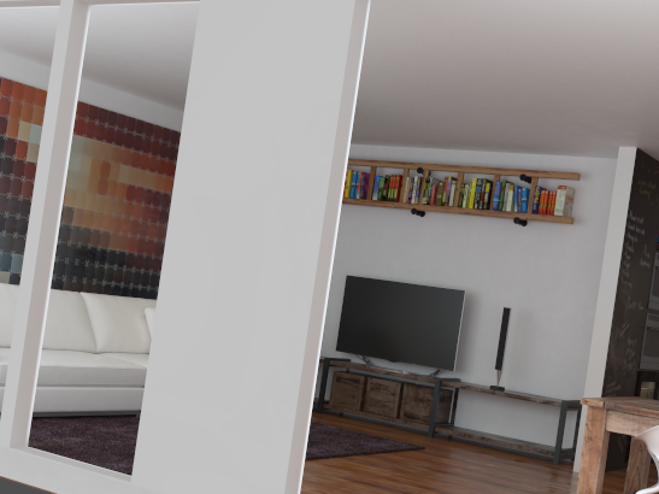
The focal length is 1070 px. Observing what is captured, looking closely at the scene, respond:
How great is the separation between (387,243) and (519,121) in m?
2.43

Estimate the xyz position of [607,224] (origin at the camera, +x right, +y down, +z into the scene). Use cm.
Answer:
(227, -18, 864)

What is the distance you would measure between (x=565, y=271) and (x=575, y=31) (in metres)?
3.89

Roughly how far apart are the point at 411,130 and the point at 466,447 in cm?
264

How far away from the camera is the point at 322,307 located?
164 inches

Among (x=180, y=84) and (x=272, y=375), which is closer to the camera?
(x=272, y=375)

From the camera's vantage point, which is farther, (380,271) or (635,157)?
(380,271)

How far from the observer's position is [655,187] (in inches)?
334

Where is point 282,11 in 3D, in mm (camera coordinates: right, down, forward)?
(-186, -943, 4360)

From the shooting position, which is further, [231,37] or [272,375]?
[231,37]

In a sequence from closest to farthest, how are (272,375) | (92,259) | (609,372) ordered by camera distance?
(272,375) → (609,372) → (92,259)

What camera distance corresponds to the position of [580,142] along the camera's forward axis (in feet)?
26.9

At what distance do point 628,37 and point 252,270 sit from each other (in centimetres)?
224

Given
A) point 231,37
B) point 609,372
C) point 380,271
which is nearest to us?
point 231,37

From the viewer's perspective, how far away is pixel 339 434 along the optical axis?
8.15 m

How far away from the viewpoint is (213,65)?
453 cm

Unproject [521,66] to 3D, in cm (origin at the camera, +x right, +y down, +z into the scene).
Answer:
(109, -102, 607)

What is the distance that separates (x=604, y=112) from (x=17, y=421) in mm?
4143

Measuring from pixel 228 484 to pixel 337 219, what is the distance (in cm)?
114

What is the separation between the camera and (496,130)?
27.0ft

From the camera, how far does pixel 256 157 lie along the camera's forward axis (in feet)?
14.3

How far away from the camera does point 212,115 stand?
4503mm

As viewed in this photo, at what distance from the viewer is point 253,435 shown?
420 centimetres
